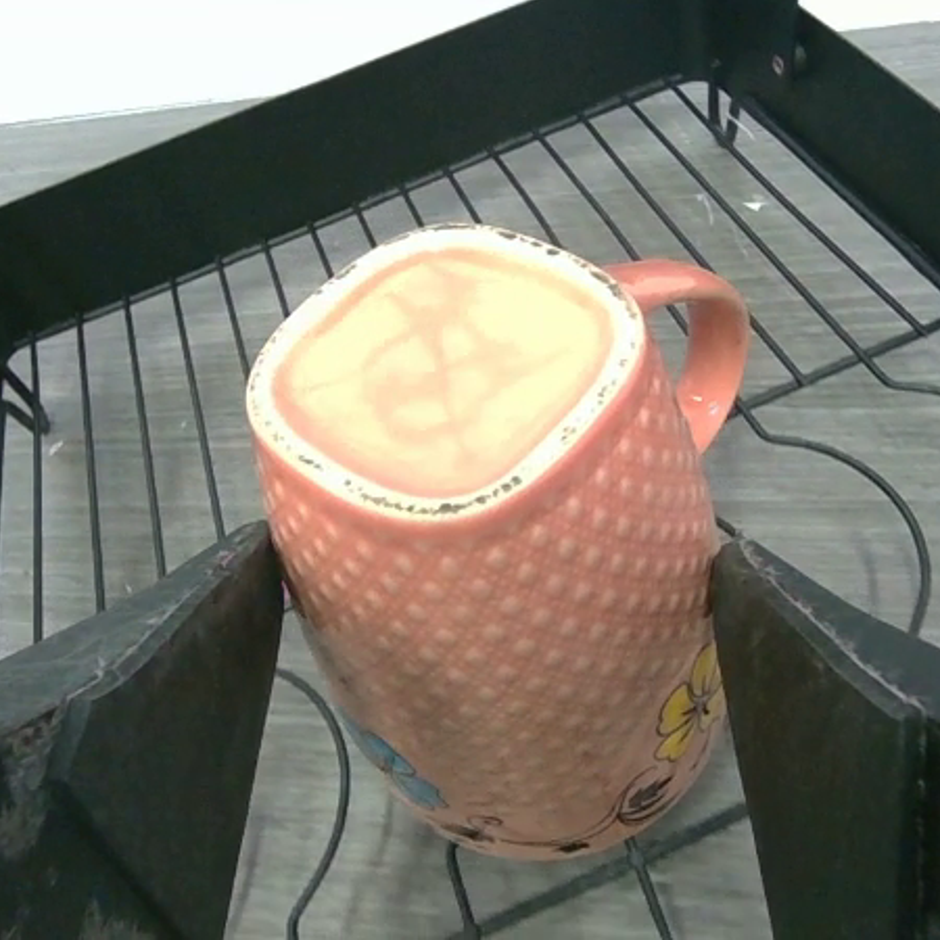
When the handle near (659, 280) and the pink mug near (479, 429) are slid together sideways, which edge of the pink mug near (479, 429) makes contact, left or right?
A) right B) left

A

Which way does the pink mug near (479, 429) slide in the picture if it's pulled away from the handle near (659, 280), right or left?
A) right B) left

B

